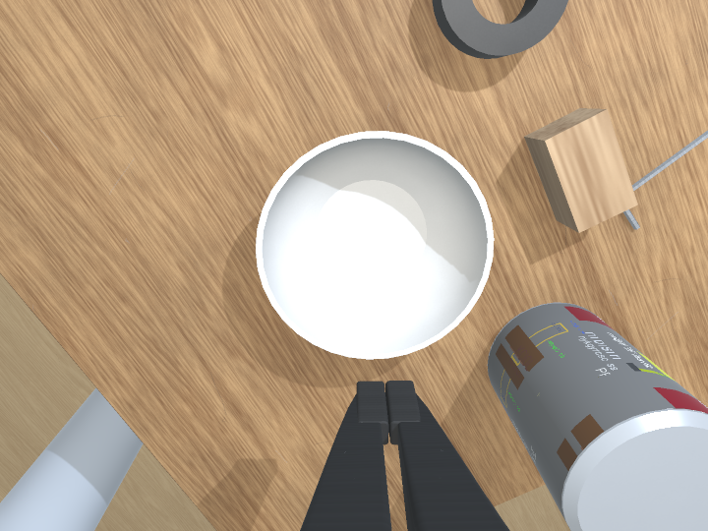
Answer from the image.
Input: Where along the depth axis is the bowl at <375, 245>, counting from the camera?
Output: 26.4cm or so.
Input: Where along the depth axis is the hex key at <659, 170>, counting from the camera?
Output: 25.7cm or so.
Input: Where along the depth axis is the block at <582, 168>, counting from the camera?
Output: 23.2cm or so.
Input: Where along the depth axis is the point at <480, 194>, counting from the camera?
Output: 22.4cm or so.
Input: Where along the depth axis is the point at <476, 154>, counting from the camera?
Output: 25.4cm or so.
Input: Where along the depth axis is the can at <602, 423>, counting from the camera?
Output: 18.8cm or so.
